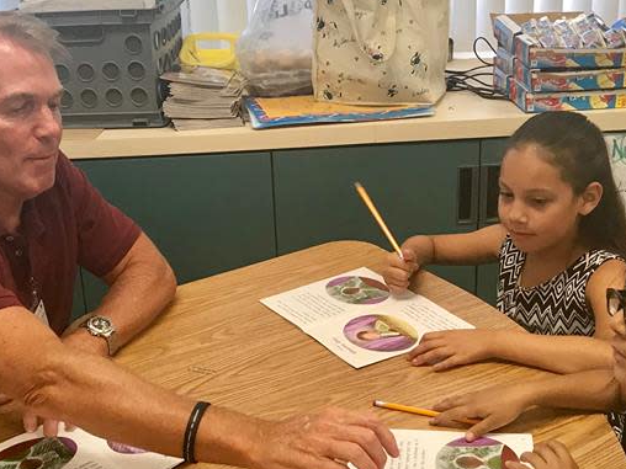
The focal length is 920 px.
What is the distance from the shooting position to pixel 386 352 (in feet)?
4.59

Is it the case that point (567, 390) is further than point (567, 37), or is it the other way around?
point (567, 37)

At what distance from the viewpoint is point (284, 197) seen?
231 centimetres

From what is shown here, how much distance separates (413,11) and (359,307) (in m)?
0.98

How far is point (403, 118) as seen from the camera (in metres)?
2.27

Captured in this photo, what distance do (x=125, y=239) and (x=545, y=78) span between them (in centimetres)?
112

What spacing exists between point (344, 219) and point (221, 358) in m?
1.00

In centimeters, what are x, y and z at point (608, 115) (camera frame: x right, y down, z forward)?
(71, -29, 225)

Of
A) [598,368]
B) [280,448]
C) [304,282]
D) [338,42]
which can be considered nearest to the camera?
[280,448]

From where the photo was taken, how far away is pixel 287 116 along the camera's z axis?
225 centimetres

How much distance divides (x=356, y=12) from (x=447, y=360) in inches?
45.6

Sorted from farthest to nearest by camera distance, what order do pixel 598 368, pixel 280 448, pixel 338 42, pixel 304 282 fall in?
pixel 338 42
pixel 304 282
pixel 598 368
pixel 280 448

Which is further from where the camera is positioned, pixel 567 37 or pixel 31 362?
pixel 567 37

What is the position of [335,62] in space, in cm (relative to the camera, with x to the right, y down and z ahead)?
(6, -43, 231)

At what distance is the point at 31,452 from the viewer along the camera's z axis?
46.7 inches

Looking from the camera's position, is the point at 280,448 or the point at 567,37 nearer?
the point at 280,448

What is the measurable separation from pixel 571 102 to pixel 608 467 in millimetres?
1311

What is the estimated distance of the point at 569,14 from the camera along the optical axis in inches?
101

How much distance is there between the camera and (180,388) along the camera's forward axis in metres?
1.33

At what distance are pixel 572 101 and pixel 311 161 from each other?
25.5 inches

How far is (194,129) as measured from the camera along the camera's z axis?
7.45ft

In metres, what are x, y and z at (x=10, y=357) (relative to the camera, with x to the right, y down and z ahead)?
(-0.39, 0.16, 1.18)

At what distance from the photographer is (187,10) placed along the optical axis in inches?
108
